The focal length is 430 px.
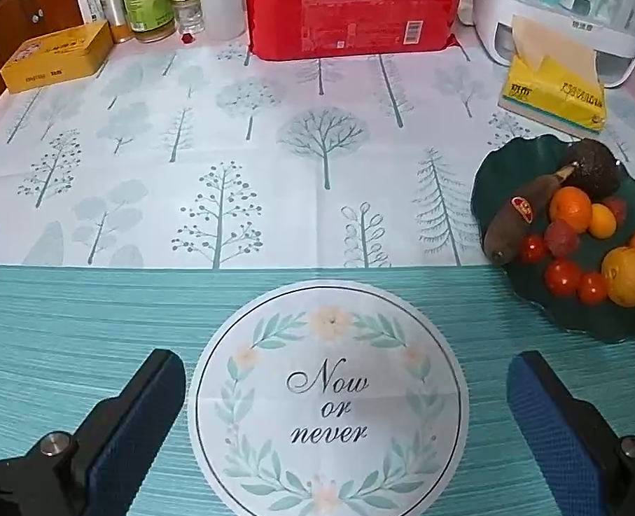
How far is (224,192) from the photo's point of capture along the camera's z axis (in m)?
0.404

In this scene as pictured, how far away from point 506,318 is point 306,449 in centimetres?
18.8

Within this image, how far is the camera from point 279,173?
0.416 metres

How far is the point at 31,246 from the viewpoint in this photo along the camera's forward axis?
37.3 centimetres

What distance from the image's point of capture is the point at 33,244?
374mm

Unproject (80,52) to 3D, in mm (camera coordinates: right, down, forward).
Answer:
(-352, -294, 509)

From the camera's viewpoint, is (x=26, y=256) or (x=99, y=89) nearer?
(x=26, y=256)

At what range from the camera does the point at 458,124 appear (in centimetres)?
45.6

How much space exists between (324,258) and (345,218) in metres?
0.046

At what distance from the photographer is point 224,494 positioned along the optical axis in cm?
25.8

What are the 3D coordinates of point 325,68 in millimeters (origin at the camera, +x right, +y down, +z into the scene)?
(9, -245, 519)

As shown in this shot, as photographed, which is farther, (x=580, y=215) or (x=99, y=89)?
(x=99, y=89)

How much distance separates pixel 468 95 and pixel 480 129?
2.61 inches

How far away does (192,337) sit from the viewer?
324 millimetres

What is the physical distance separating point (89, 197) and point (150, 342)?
0.618ft

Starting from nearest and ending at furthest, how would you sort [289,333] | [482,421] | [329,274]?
1. [482,421]
2. [289,333]
3. [329,274]

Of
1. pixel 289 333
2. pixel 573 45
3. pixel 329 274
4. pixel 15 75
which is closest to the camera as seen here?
pixel 289 333

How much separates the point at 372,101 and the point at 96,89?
1.262 feet

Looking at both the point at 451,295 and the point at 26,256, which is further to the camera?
the point at 26,256

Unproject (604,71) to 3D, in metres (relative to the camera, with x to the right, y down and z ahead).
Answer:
(0.433, -0.279, 0.501)

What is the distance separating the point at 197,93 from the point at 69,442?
499 mm

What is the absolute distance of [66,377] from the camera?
302 mm

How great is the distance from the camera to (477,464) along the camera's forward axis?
26.5 centimetres
